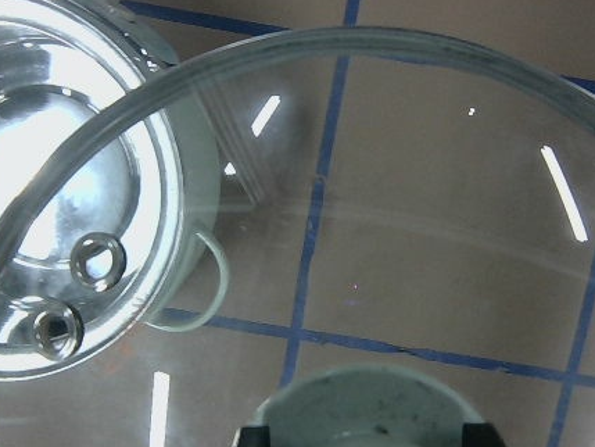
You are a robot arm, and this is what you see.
How much is the distance from the spot at (391, 99) to the spot at (39, 25)? [inches] Number only.
Answer:
9.2
How much is the distance from the spot at (212, 390) to the spot at (456, 195)? [inches] Number only.
Answer:
9.7
How much is the distance from the spot at (321, 292) to the spot at (372, 408)? [inches] Number only.
Answer:
14.8
Determine whether the spot at (321, 292) is positioned at a distance of less than 30in from the camera.
Answer:
yes
Out of the spot at (372, 408) and the spot at (391, 99), which one is the farther away?
Answer:
spot at (391, 99)
What's the distance from my viewpoint to the spot at (456, 195)? [inches] Number only.
Answer:
18.8
I want to know how far the spot at (39, 25) is from the camera. [inches] Number only.
Answer:
15.0
